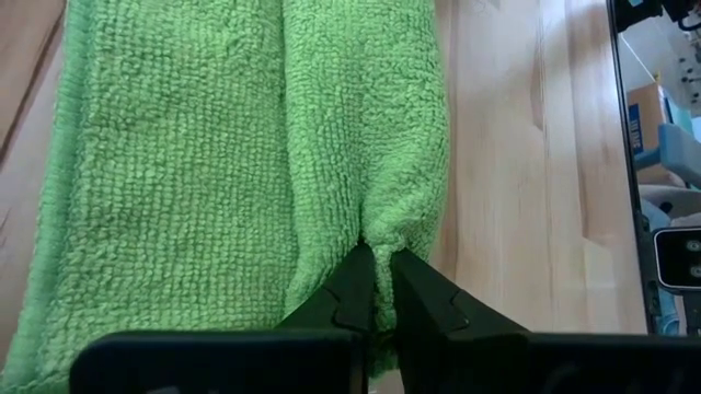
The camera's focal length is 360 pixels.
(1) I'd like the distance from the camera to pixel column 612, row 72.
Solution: Looks like 25.4 cm.
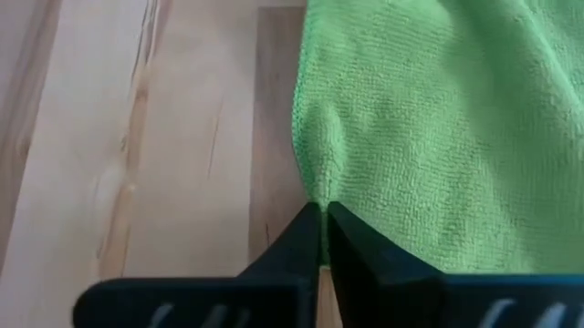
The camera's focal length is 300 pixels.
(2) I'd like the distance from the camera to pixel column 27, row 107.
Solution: Looks like 11.1 cm.
